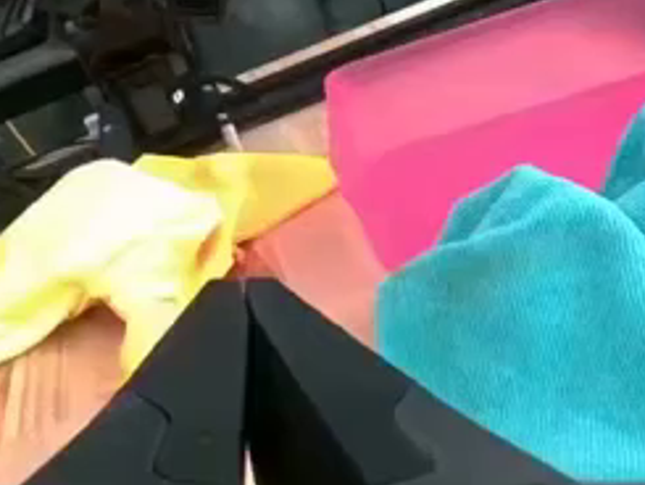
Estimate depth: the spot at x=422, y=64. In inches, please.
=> I'd say 23.2 inches.
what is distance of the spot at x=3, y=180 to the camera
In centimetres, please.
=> The depth is 72.9 centimetres.
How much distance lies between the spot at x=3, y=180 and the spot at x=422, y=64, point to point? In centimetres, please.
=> About 38.2 centimetres, straight-line.
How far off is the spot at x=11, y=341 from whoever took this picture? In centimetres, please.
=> Depth: 52.4 centimetres.
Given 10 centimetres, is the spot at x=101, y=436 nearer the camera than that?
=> yes
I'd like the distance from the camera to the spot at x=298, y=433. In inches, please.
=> About 3.1 inches from the camera.
